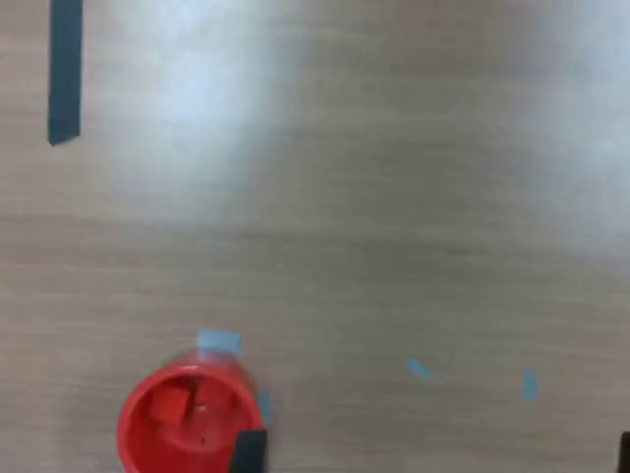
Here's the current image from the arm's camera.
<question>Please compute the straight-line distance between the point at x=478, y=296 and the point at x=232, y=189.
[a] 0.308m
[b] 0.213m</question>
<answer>b</answer>
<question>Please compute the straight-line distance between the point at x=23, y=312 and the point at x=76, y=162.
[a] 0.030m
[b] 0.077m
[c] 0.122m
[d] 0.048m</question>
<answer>c</answer>
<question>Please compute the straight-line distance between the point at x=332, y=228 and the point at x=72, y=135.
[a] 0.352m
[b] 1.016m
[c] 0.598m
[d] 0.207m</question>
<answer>d</answer>
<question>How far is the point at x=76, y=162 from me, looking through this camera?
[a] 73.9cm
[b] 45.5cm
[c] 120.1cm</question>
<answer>b</answer>
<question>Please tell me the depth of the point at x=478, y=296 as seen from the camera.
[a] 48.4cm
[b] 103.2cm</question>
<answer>a</answer>
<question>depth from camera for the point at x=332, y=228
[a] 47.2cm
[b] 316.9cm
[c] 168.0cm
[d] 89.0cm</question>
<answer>a</answer>
